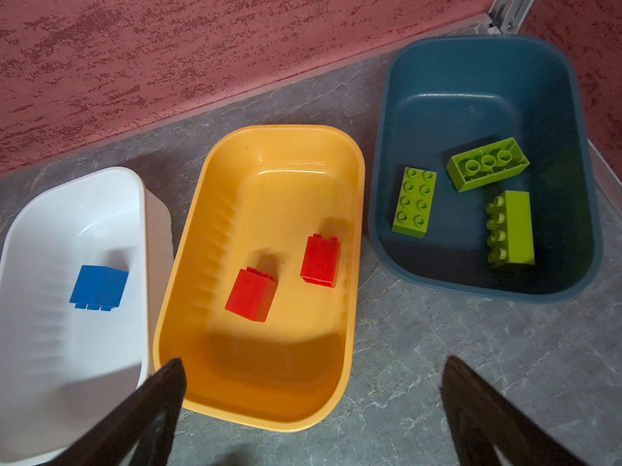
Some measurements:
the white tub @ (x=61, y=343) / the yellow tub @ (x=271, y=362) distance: 244 mm
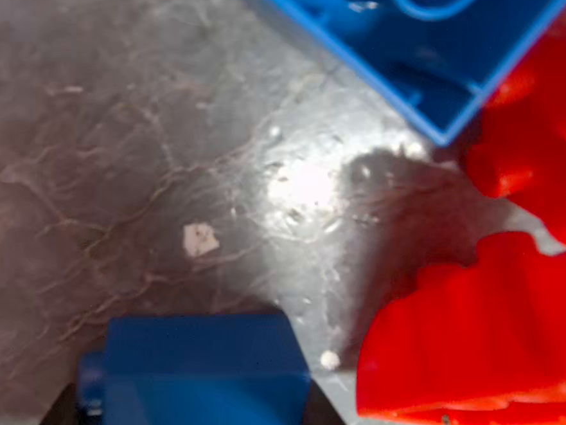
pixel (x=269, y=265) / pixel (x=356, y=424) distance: 52 mm
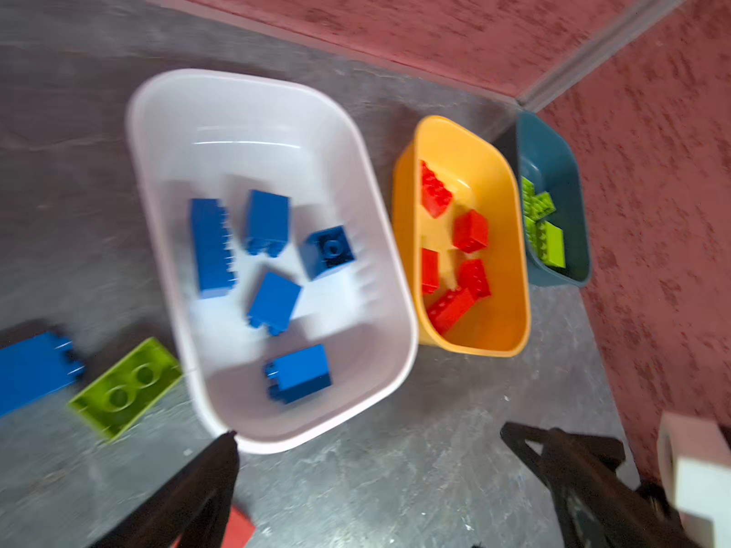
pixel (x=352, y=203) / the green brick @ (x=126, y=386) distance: 206 mm
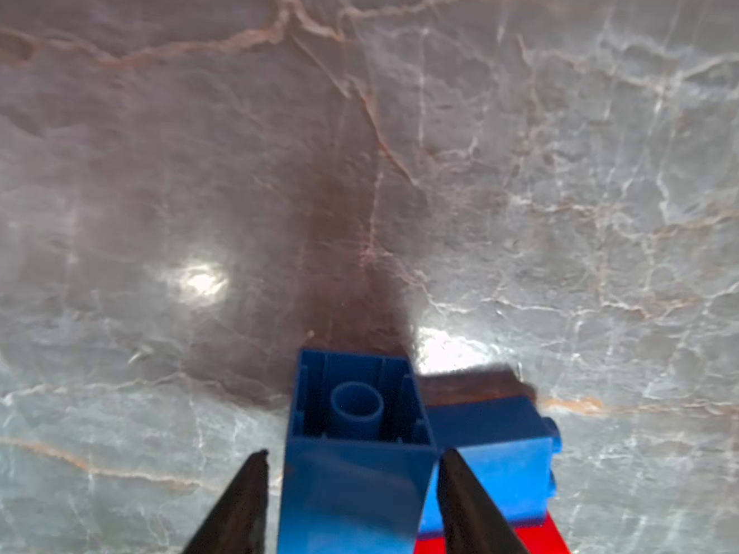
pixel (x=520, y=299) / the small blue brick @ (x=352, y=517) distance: 67 mm
